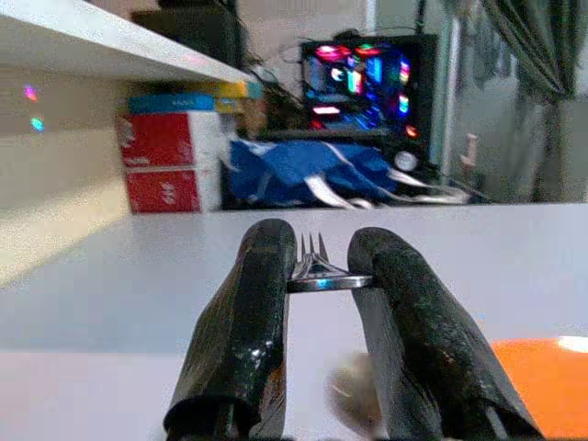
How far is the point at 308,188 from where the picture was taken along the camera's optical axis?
2.545 feet

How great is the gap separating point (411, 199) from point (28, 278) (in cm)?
66.1

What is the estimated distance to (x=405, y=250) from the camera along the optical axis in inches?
3.24

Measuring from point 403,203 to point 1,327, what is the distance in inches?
25.72

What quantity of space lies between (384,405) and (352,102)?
46.50 inches

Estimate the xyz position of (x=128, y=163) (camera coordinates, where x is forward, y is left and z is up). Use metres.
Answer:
(0.746, 0.335, 0.106)

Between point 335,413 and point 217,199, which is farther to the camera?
point 217,199

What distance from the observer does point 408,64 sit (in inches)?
42.47

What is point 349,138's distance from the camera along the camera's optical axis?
958 mm

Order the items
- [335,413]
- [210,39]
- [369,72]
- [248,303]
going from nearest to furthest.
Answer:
[248,303] < [335,413] < [210,39] < [369,72]

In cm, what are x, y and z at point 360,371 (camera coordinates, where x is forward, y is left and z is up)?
(27.3, -4.9, -11.4)

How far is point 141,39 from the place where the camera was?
45.1 centimetres

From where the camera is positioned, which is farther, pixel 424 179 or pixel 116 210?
pixel 424 179

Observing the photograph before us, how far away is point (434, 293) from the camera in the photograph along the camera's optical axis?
67mm

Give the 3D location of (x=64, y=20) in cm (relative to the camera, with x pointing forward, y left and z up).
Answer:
(32.6, 20.2, 17.2)

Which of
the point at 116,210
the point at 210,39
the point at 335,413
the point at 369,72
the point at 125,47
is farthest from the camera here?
the point at 369,72

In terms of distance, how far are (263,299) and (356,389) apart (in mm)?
225

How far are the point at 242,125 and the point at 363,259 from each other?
1.00 meters

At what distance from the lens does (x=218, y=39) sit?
915 millimetres

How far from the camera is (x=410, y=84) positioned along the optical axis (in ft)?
3.58

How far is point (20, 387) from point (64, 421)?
0.221 feet

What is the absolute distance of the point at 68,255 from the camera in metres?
0.56

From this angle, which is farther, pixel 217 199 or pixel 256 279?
pixel 217 199
